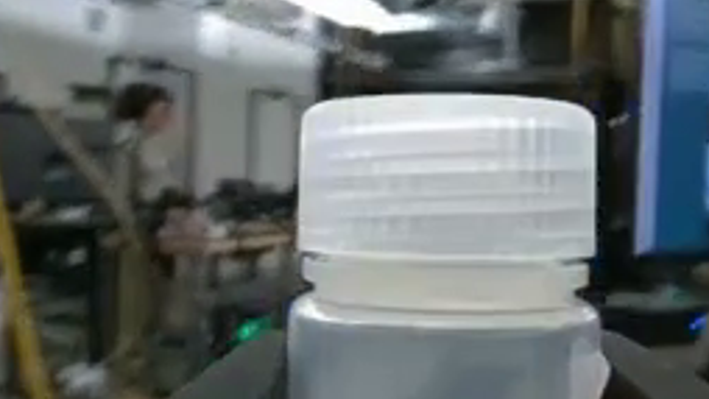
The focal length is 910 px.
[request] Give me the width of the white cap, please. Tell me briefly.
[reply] Around 1.7 centimeters across.
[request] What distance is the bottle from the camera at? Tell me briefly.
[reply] 9.2 centimeters.
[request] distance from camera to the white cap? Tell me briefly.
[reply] That's 9.3 centimeters.
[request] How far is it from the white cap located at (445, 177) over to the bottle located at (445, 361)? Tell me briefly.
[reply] Looks like 1.9 centimeters.
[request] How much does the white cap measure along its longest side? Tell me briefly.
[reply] I make the white cap about 3.2 centimeters.
